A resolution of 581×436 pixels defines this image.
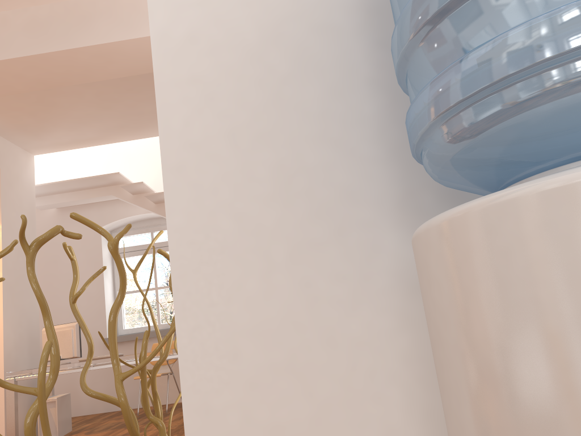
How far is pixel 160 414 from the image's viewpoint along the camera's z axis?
1053mm

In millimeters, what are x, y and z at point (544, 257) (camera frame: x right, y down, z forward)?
(190, 30, 377)

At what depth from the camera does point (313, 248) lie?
31.3 inches

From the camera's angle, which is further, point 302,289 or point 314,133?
point 314,133

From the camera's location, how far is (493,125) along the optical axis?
17.7 inches

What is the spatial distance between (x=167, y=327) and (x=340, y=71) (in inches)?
281

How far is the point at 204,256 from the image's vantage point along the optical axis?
80 cm

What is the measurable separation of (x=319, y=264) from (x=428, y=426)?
0.93 feet

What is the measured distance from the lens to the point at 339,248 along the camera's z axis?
0.79 metres

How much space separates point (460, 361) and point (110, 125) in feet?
19.9

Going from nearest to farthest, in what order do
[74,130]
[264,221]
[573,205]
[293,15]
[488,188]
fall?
[573,205]
[488,188]
[264,221]
[293,15]
[74,130]

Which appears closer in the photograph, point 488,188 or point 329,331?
point 488,188

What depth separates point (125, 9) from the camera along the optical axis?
371 cm

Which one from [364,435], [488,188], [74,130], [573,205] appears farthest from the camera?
[74,130]

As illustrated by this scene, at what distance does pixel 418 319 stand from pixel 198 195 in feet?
1.31

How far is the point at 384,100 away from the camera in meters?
0.84

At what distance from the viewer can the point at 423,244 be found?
0.50m

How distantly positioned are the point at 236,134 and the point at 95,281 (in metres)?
7.15

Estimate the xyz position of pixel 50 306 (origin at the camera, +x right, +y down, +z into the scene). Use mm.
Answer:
(-3488, 1284, 7322)

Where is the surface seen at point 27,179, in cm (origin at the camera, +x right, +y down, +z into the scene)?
(-327, -48, 625)

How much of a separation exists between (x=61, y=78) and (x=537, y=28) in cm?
428

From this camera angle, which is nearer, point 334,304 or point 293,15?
point 334,304

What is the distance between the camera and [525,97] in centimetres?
42
